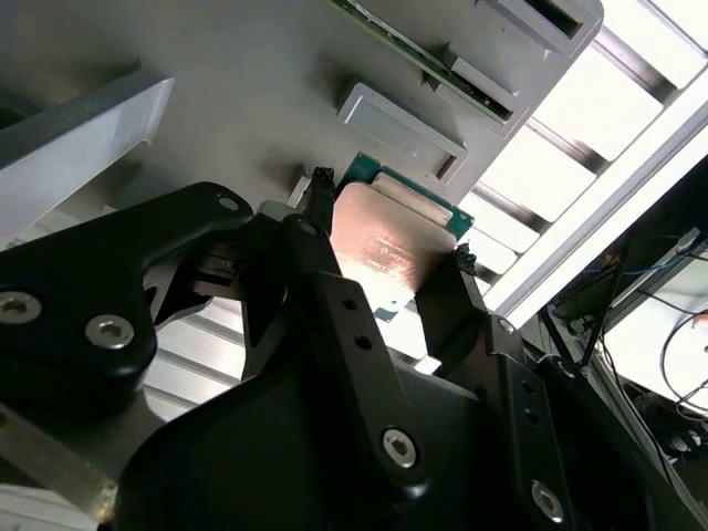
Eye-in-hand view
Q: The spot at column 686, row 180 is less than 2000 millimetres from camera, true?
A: Yes
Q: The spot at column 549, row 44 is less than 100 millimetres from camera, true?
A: No
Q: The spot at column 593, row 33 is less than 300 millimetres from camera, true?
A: Yes
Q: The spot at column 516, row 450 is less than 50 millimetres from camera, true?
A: No
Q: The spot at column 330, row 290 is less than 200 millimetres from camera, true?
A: Yes
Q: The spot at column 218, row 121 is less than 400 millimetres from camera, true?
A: Yes
